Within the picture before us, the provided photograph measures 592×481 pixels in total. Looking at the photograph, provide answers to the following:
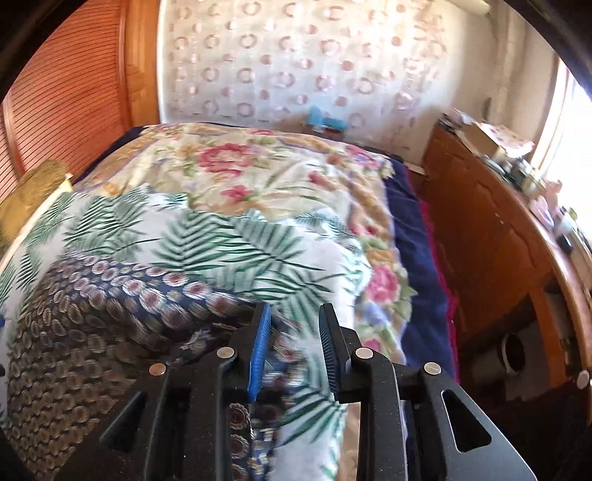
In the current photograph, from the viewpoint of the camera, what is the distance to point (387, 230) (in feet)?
2.448

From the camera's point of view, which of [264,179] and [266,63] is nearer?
[264,179]

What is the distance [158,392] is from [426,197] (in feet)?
6.213

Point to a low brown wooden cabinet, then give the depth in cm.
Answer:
(492,237), 83.0 cm

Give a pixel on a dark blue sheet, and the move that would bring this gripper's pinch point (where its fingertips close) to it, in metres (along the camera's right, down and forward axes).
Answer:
(414, 237), offset (0.426, -0.095, 0.609)

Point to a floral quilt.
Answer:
(259, 174)

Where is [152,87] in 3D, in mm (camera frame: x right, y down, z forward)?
(-1255, -1481, 1351)

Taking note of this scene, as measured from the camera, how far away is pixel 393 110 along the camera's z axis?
4.535ft

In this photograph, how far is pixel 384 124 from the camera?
147.9cm

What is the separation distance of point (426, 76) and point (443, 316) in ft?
5.475

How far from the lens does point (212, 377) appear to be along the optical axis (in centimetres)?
6.5

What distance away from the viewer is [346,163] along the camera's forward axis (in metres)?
0.993

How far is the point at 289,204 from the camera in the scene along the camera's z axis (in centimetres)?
75.6

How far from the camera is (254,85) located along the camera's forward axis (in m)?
1.420

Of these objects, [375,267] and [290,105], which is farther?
[290,105]

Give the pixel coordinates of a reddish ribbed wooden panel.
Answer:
(70, 93)

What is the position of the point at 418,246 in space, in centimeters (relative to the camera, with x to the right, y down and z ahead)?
(42.3, -2.5, 70.9)

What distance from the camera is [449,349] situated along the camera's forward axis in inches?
18.71

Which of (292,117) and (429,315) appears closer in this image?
(429,315)

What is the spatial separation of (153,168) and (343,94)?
1.401 m

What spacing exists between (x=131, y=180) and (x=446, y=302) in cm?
118.7
